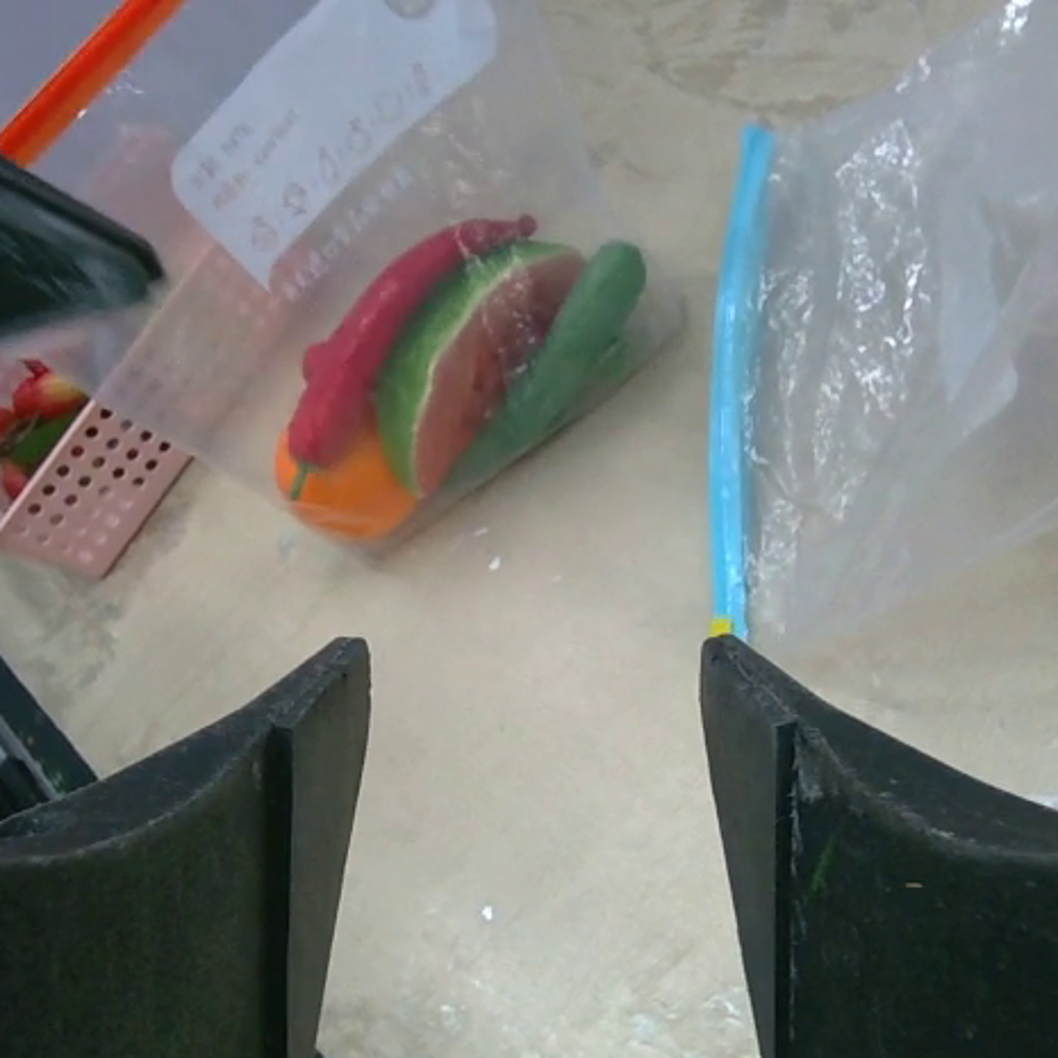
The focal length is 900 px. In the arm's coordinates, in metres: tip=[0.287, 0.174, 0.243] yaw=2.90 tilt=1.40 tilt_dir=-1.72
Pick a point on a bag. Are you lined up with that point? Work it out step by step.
Bag: at (988, 296)
Spot straight below the gripper: (832, 852)
Offset right in the picture: about 0.095 m
Offset up in the picture: about 0.165 m
Picture right, in the arm's axes = (cos(yaw), sin(yaw)) = (cos(2.90), sin(2.90)) = (-0.971, 0.239)
Picture up, in the arm's axes = (-sin(yaw), cos(yaw)) = (-0.239, -0.971)
Move = offset right * picture right + offset up * picture up = 0.095 * (-0.971, 0.239) + 0.165 * (-0.239, -0.971) = (-0.132, -0.138) m
New position = tip + move = (0.287, 0.174) + (-0.132, -0.138) = (0.155, 0.036) m
Distance to move = sqrt((-0.132)^2 + (-0.138)^2) = 0.191 m
Lined up (within 0.02 m)? 0.191 >= 0.02, so no
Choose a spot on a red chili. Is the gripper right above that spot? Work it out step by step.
Red chili: at (340, 365)
Spot straight below the gripper: (832, 852)
Offset right in the picture: about -0.156 m
Offset up in the picture: about 0.204 m
Picture right, in the arm's axes = (cos(yaw), sin(yaw)) = (cos(2.90), sin(2.90)) = (-0.971, 0.239)
Picture up, in the arm's axes = (-sin(yaw), cos(yaw)) = (-0.239, -0.971)
Move = offset right * picture right + offset up * picture up = -0.156 * (-0.971, 0.239) + 0.204 * (-0.239, -0.971) = (0.103, -0.235) m
New position = tip + move = (0.287, 0.174) + (0.103, -0.235) = (0.390, -0.061) m
Distance to move = sqrt(0.103^2 + (-0.235)^2) = 0.257 m
Lined up (within 0.02 m)? 0.257 >= 0.02, so no
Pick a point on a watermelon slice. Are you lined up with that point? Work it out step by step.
Watermelon slice: at (483, 324)
Spot straight below the gripper: (832, 852)
Offset right in the picture: about -0.098 m
Offset up in the picture: about 0.221 m
Picture right, in the arm's axes = (cos(yaw), sin(yaw)) = (cos(2.90), sin(2.90)) = (-0.971, 0.239)
Picture up, in the arm's axes = (-sin(yaw), cos(yaw)) = (-0.239, -0.971)
Move = offset right * picture right + offset up * picture up = -0.098 * (-0.971, 0.239) + 0.221 * (-0.239, -0.971) = (0.042, -0.238) m
New position = tip + move = (0.287, 0.174) + (0.042, -0.238) = (0.329, -0.064) m
Distance to move = sqrt(0.042^2 + (-0.238)^2) = 0.242 m
Lined up (within 0.02 m)? 0.242 >= 0.02, so no
